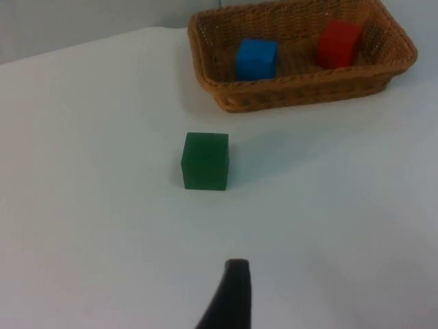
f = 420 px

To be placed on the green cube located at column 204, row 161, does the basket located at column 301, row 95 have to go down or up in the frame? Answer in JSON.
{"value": "down"}
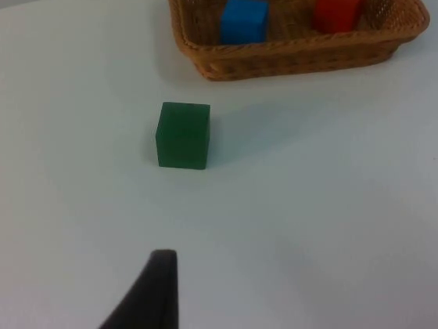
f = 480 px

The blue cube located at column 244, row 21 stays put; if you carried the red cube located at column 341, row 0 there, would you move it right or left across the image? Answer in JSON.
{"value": "left"}
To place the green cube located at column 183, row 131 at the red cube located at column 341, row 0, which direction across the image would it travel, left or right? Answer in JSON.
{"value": "right"}
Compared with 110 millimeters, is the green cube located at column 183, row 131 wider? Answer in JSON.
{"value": false}
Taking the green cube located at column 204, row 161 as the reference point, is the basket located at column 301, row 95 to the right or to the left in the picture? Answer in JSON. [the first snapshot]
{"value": "right"}
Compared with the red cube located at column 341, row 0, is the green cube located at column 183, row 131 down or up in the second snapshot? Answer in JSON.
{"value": "down"}
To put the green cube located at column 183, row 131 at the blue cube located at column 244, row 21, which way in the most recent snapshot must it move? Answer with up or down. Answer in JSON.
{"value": "up"}
